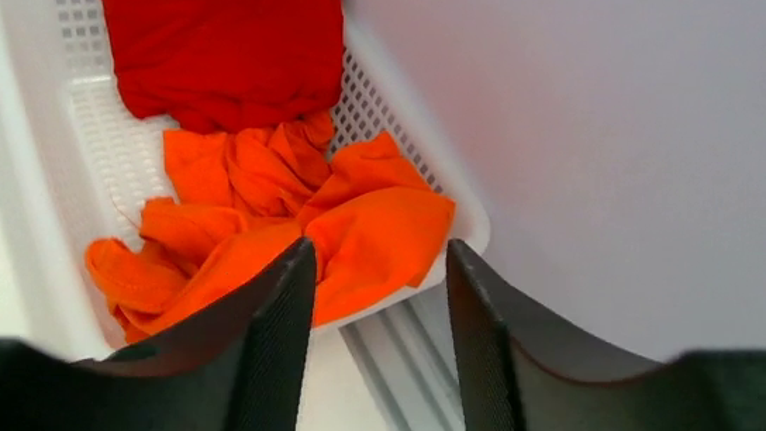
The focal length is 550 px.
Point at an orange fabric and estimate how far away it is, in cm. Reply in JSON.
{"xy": [259, 188], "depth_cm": 43.0}
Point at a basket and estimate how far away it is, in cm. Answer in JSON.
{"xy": [86, 159], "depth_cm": 42.6}
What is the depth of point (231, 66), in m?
0.47
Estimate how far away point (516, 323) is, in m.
0.09
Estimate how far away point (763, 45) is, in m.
0.22
